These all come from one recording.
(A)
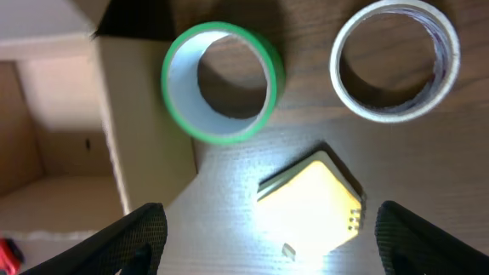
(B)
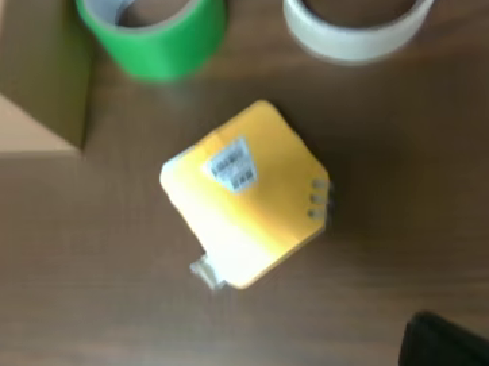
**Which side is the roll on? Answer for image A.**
Right

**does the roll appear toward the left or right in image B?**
Left

